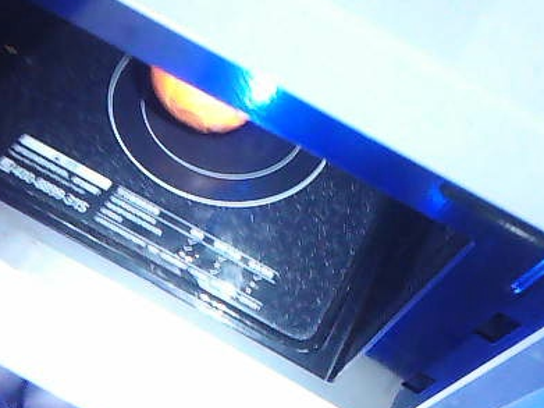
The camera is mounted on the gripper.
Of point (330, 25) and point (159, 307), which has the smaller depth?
point (330, 25)
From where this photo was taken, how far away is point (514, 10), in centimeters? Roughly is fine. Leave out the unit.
23
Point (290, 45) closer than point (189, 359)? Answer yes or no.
Yes.
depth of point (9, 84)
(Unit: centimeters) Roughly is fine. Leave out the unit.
43
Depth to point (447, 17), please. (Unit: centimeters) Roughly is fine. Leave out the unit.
22
